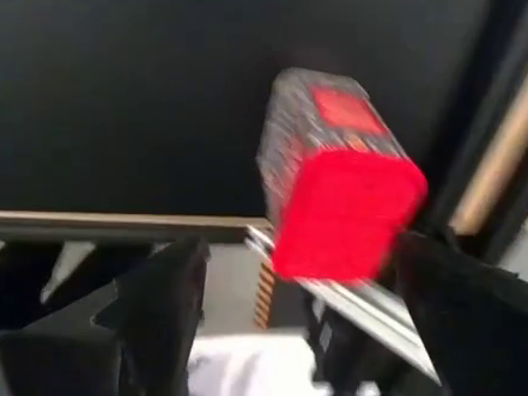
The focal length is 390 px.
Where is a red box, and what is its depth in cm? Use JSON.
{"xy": [340, 193], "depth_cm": 13.6}
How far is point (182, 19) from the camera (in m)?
0.171
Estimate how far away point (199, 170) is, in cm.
22.3
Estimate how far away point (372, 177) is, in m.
0.134
